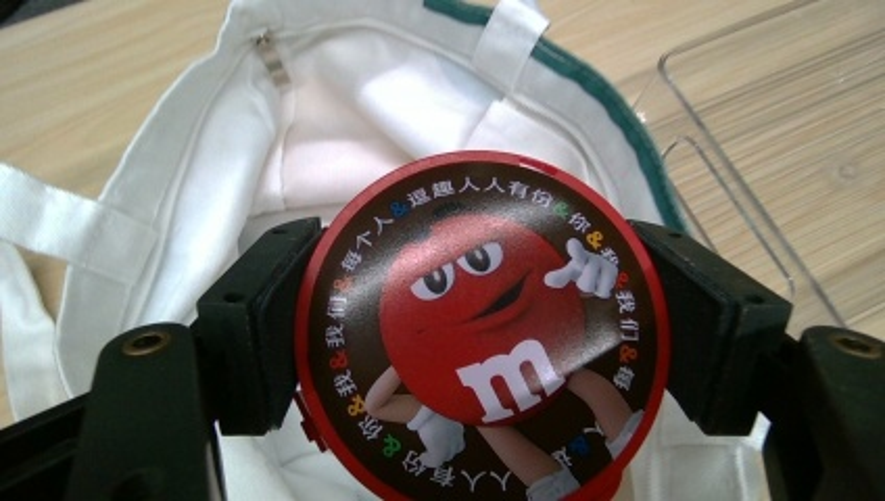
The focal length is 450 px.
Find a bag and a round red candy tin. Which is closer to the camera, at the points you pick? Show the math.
Bag: pixel (343, 88), depth ≈ 24.2 cm
Round red candy tin: pixel (483, 337), depth ≈ 8.1 cm
Comparison: 8.1 < 24.2
Closer to the camera: round red candy tin
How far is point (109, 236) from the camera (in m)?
0.170
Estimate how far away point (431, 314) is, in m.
0.082
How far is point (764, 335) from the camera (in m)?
0.071
